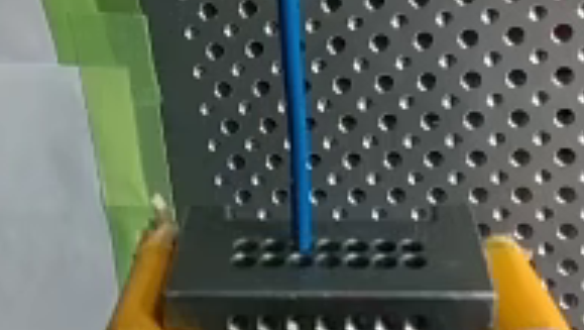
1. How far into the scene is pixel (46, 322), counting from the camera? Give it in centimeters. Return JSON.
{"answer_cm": 55.5}
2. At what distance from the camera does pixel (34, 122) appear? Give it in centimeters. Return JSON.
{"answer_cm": 48.3}
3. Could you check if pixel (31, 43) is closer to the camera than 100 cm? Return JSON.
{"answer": true}
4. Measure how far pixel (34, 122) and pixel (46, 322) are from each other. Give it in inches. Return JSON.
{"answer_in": 5.4}
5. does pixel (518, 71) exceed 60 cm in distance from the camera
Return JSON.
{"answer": false}
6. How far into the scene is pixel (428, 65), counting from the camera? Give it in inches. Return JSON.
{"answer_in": 16.2}
